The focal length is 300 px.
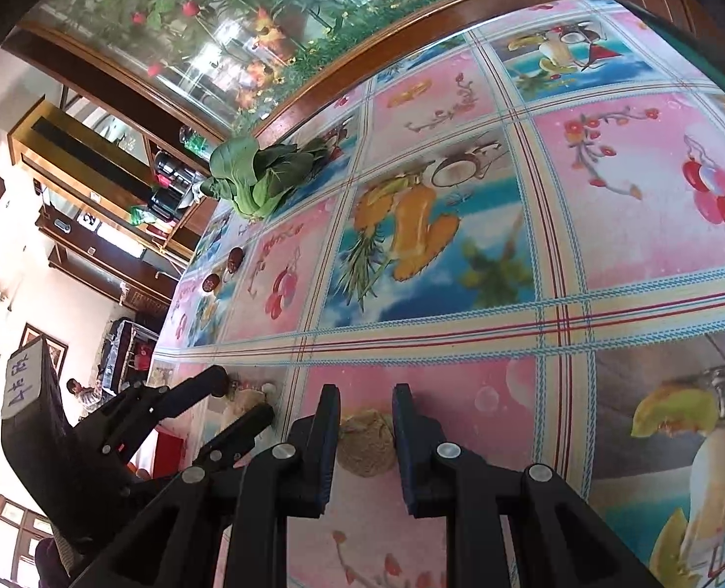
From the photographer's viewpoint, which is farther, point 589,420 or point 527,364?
point 527,364

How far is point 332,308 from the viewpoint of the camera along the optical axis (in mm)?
184

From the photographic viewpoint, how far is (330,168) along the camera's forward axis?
0.293 meters

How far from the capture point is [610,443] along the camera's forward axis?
6.4cm

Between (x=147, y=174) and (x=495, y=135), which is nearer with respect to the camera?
(x=495, y=135)

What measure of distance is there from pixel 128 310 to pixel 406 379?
526.9cm

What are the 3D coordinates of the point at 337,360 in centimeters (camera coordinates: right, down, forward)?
(-1.3, 3.6, 16.1)

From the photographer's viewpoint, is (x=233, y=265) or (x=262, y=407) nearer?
(x=262, y=407)

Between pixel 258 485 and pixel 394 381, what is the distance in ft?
0.275

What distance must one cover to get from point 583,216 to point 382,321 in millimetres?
111

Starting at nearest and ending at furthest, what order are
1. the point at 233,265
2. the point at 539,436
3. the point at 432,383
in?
the point at 539,436 < the point at 432,383 < the point at 233,265

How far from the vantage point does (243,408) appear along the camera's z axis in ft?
0.577

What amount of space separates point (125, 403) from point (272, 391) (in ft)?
0.372

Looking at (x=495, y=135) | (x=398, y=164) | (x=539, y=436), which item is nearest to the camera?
(x=539, y=436)

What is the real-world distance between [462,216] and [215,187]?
1.022 ft

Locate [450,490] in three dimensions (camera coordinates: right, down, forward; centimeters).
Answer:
(2.2, 4.8, 6.1)

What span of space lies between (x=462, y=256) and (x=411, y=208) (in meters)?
0.056

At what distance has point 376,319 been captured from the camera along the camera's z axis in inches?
6.18

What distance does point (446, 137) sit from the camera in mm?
194

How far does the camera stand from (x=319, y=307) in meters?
0.193

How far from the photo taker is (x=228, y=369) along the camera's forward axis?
0.798 ft

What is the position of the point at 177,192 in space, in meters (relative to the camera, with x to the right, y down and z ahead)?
(-1.111, -0.629, 1.524)

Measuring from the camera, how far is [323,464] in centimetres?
7.2
